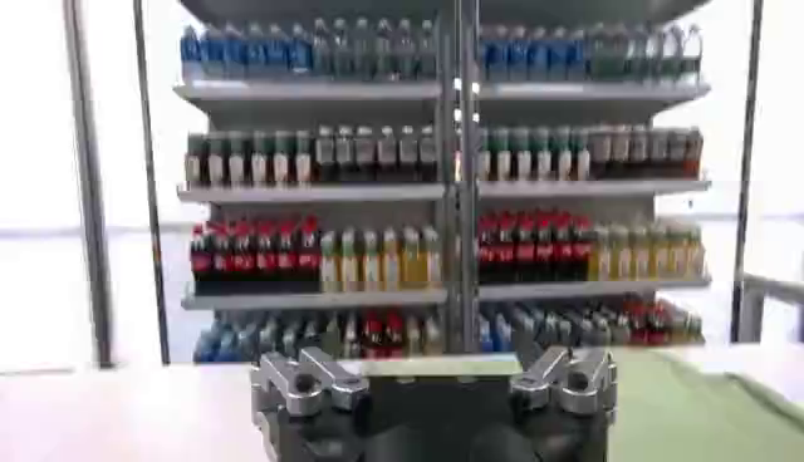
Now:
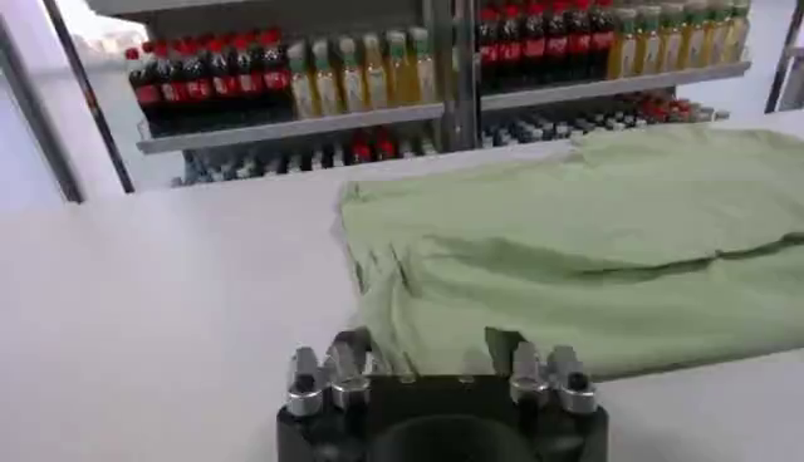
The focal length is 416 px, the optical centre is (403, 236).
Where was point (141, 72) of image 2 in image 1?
[201, 244]
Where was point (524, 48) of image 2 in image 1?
[516, 252]
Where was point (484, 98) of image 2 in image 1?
[481, 289]
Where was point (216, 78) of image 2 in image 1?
[260, 255]
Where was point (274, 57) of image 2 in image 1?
[310, 242]
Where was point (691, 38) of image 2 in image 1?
[657, 254]
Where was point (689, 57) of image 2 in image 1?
[656, 269]
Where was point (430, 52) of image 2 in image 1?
[438, 249]
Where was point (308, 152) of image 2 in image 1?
[324, 319]
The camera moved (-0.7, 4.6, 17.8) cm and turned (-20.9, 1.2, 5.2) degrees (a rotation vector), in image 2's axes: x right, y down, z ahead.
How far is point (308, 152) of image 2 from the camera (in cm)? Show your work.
In image 1: (324, 319)
Lens distortion: small
Without the rotation = (324, 319) rotated by (20.9, -1.2, -5.2) degrees = (316, 173)
Disparity in y = 173 - 152 = 21 px
Pixels from centre = 173 - 236 = -63 px
Depth = (focal length * move down - pixels from centre * move ahead) / disparity = (416 * 4.6 - (-63) * 17.8) / 21 = (1913.6 - (-1121.4)) / 21 = 3035 / 21 = 144.5 cm
